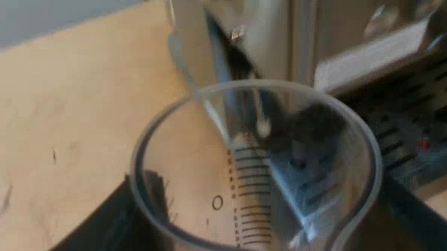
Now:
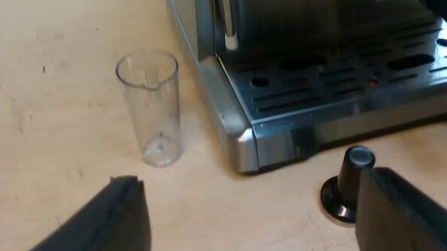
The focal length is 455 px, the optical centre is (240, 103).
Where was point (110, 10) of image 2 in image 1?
[107, 61]
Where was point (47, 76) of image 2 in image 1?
[59, 166]
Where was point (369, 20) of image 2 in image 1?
hidden
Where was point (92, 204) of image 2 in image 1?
on the gripper
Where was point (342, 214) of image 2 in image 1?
out of view
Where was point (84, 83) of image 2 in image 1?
[103, 169]
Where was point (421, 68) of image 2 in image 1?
out of view
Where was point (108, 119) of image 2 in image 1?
hidden
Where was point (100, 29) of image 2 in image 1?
[103, 91]
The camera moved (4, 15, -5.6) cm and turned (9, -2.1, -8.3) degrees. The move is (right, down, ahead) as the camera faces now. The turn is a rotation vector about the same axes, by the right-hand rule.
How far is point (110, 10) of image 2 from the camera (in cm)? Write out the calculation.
Same point in image 1: (107, 61)
Lens distortion: small
Corrected for the turn = (107, 61) rotated by (-9, 2.1, 8.3) degrees = (128, 115)
Parallax in y = 115 − 10 = 105 px
Pixels from centre = 115 − 103 = 12 px
Depth = (focal length × move down − pixels from centre × move ahead) / parallax = (455 × 15 − 12 × (-5.6)) / 105 = (6825 − (-67.2)) / 105 = 6892.2 / 105 = 65.6 cm
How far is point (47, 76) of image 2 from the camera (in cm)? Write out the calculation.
Same point in image 1: (59, 166)
Lens distortion: small
Corrected for the turn = (59, 166) rotated by (-9, 2.1, 8.3) degrees = (60, 213)
Parallax in y = 213 − 76 = 137 px
Pixels from centre = 213 − 103 = 110 px
Depth = (focal length × move down − pixels from centre × move ahead) / parallax = (455 × 15 − 110 × (-5.6)) / 137 = (6825 − (-616)) / 137 = 7441 / 137 = 54.3 cm
